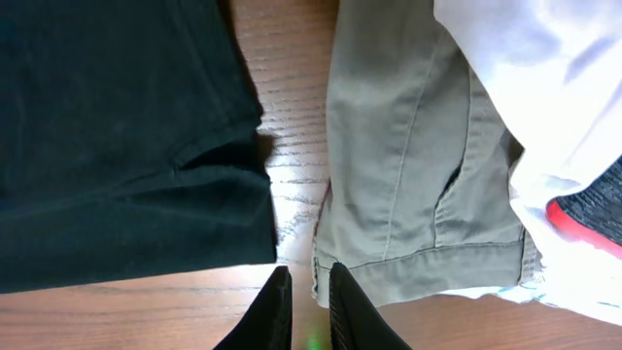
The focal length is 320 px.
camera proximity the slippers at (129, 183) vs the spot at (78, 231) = Not in view.
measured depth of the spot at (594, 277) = 0.22m.
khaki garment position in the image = (418, 165)
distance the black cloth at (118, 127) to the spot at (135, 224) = 0.07m.
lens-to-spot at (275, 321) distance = 0.06m.
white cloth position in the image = (544, 78)
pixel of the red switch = Not in frame.
